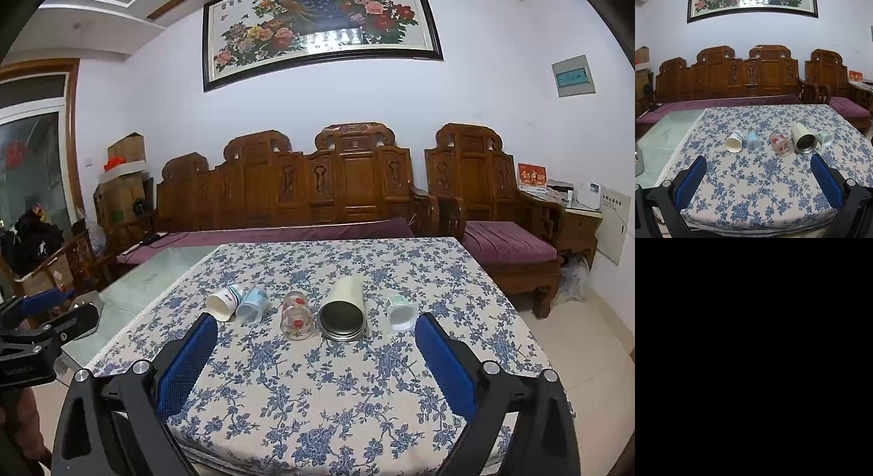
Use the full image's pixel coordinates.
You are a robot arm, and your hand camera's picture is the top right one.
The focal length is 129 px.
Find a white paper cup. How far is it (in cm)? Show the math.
Location: (734, 142)
Endpoints: (733, 152), (734, 132)
Span in pixels = √((734 - 733)² + (152 - 132)²) = 20 px
Real span ≈ 8.3 cm
Distance = focal length × real span / span in pixels = 129 × 8.3 / 20 = 53.5 cm
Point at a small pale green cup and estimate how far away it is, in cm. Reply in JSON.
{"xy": [825, 138], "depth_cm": 49.5}
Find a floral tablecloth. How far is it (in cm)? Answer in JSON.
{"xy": [759, 186], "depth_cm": 35.8}
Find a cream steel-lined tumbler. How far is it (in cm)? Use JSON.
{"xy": [803, 138], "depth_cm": 49.3}
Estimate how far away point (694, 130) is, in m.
0.657
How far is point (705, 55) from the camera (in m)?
1.432
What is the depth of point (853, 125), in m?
1.108
